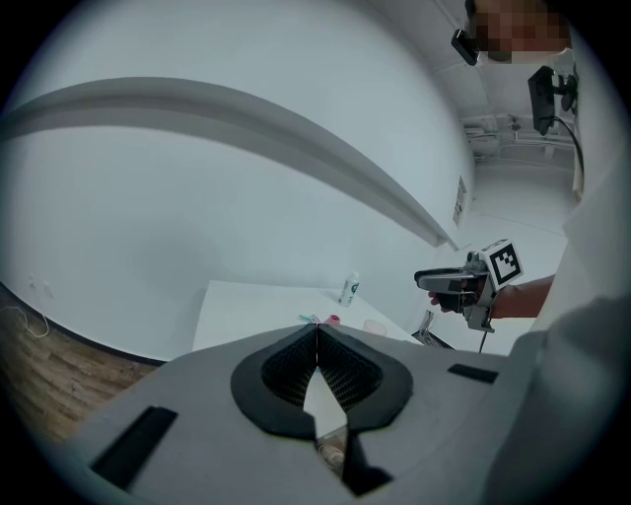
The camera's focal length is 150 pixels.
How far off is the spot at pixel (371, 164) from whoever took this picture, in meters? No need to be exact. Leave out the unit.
0.67

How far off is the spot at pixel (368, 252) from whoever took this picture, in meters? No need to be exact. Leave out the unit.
1.00

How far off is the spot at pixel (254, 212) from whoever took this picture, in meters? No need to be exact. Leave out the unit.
0.62

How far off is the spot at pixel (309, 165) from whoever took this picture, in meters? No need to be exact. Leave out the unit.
0.67

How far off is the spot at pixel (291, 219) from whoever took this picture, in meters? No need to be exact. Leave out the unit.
0.71

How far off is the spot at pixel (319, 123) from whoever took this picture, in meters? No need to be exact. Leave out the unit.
0.48

